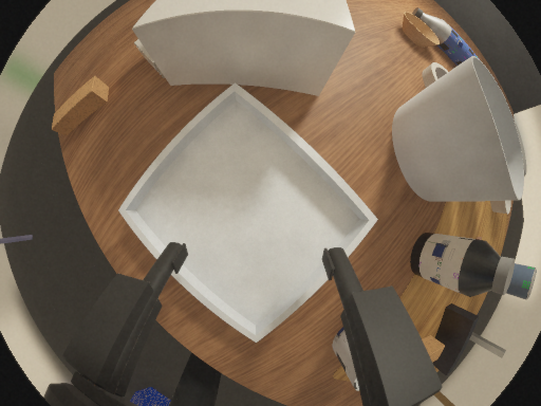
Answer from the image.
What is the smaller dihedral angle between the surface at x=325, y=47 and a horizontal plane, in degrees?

90

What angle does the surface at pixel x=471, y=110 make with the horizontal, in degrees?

90

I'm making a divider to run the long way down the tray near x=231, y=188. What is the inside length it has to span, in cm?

15

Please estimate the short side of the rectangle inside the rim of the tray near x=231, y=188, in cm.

13

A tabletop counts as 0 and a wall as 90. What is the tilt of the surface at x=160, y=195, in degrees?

0

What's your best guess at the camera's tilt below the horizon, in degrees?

86

